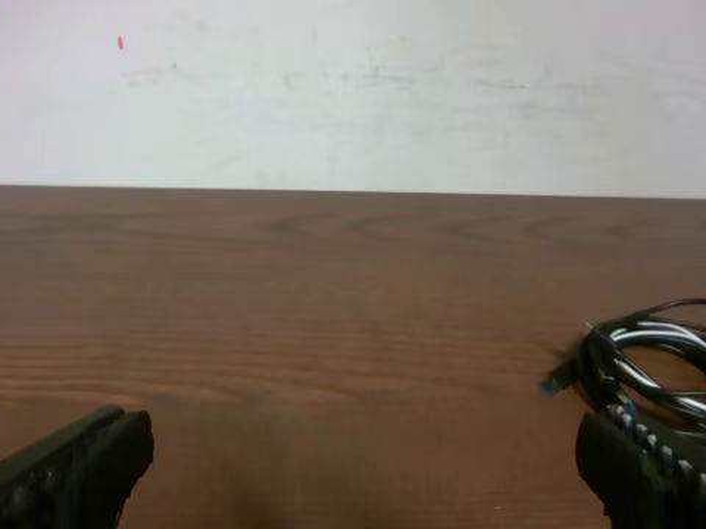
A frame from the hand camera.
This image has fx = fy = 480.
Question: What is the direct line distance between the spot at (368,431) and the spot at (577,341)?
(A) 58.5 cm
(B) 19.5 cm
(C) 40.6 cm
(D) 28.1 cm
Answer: B

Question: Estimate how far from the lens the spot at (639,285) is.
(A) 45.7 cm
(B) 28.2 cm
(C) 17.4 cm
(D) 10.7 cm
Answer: A

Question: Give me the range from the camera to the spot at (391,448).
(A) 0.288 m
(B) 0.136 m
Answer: A

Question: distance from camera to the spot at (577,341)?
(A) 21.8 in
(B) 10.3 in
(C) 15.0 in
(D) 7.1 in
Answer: C

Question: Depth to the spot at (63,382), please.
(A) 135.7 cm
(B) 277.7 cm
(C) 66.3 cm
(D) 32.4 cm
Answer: D

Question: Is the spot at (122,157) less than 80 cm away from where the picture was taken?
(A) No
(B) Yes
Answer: B

